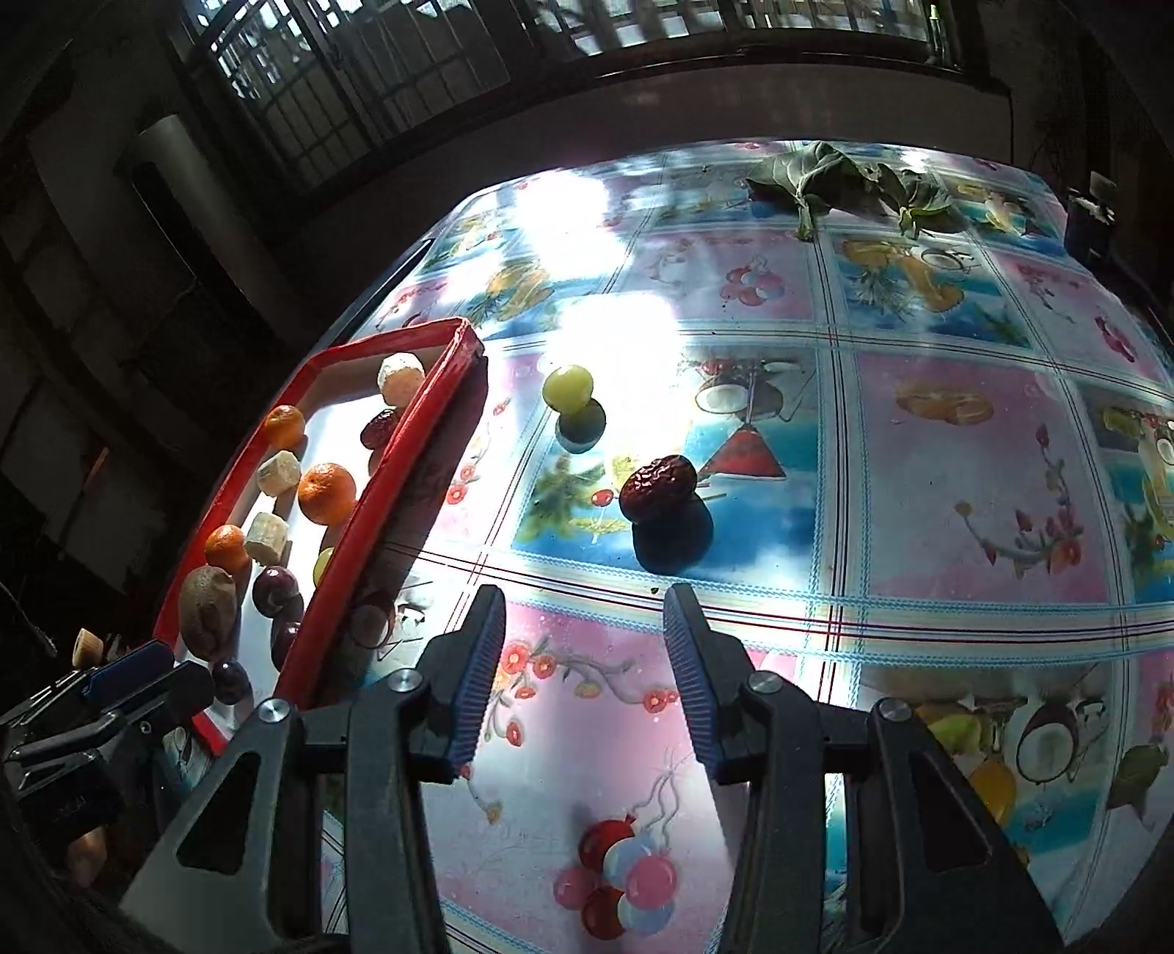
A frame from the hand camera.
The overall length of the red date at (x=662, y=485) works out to 1.2 in.
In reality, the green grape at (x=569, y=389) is 1.0 in wide.
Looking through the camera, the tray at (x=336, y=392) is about 13.5 in away.
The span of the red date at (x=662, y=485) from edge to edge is 0.8 in.
